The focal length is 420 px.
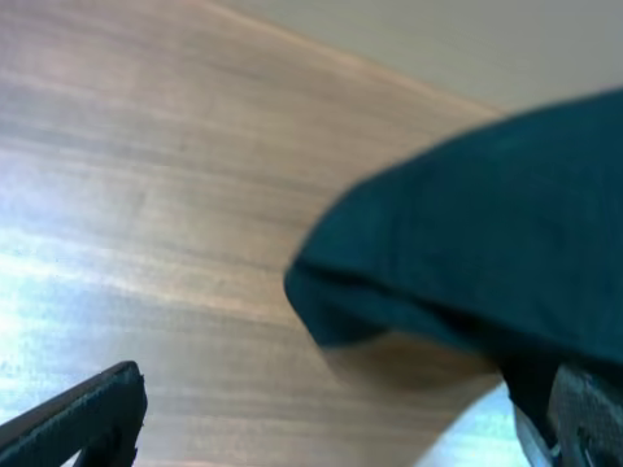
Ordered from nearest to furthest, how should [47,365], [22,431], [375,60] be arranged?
[22,431], [47,365], [375,60]

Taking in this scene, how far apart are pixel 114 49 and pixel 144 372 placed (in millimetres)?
337

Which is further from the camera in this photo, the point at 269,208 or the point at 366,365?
the point at 269,208

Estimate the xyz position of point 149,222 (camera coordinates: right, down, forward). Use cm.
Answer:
(-14.7, -1.0, 40.1)

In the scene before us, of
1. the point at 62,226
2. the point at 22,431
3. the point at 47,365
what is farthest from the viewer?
the point at 62,226

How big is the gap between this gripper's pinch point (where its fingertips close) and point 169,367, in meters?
0.298

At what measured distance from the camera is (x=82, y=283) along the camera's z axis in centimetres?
36.4

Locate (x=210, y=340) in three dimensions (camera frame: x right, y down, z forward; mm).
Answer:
(-86, 93, 373)

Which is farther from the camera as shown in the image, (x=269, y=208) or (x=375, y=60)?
(x=375, y=60)

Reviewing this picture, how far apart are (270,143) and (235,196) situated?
81 millimetres

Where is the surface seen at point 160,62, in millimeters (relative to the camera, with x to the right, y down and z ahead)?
(-164, -187, 476)

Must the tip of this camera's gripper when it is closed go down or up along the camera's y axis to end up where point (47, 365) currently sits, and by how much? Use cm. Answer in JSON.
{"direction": "down", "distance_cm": 6.5}

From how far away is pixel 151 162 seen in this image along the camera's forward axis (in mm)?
425

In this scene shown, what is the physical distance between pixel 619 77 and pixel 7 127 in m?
0.721

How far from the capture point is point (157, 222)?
40.2cm

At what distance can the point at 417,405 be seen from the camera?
399mm

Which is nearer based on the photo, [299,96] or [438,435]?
[438,435]

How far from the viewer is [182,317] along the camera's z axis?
0.374 meters

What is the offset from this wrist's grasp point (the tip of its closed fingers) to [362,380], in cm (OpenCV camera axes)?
(4.1, 10.6, 30.0)

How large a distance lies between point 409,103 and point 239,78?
229 mm

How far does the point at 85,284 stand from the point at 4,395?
0.300ft

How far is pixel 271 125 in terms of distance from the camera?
0.486 meters

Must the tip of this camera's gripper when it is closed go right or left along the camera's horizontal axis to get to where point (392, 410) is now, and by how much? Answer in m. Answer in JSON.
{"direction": "right", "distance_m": 0.069}

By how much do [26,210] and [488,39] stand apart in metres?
0.541

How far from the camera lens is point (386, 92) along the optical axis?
0.565 metres

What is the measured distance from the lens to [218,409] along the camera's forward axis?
35.2 centimetres

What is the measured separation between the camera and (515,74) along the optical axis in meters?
0.563
